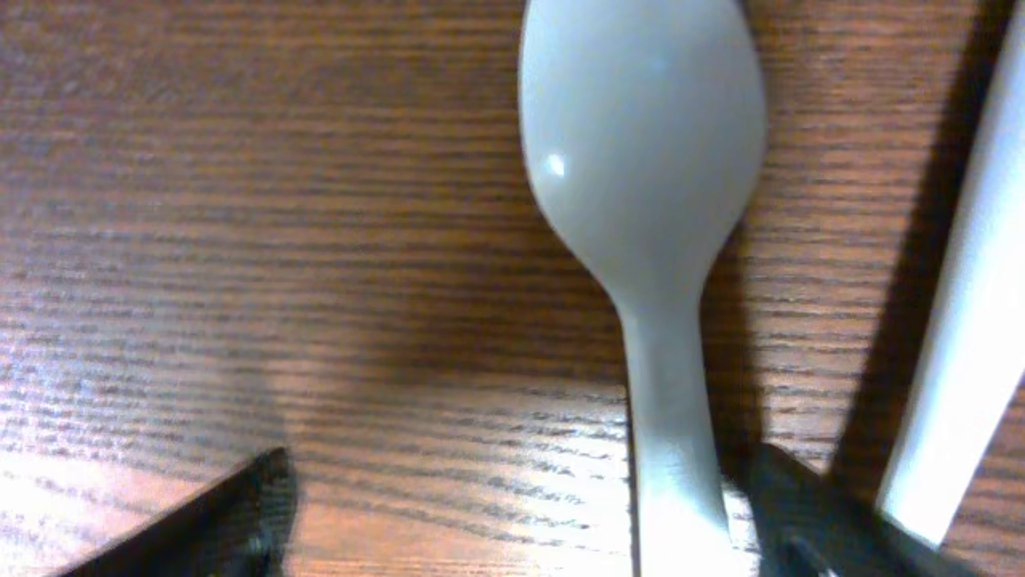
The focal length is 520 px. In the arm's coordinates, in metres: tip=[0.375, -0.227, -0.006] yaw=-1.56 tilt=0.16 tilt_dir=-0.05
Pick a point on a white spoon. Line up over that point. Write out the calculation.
White spoon: pixel (649, 178)
Spot straight below the gripper: (506, 468)
Error right in the image ≈ 0.020 m
Error up in the image ≈ 0.054 m
Image right, in the arm's axes = (cos(yaw), sin(yaw)) = (cos(-1.56), sin(-1.56)) = (0.011, -1.000)
Image up, in the arm's axes = (-sin(yaw), cos(yaw)) = (1.000, 0.011)
Move = error right × image right + error up × image up = 0.020 × (0.011, -1.000) + 0.054 × (1.000, 0.011) = (0.054, -0.019) m
Target = tip + move = (0.375, -0.227) + (0.054, -0.019) = (0.429, -0.246) m
Distance to move = √(0.054² + (-0.019)²) = 0.057 m
Lined up before moving (within 0.02 m)? 0.057 ≥ 0.02, so no
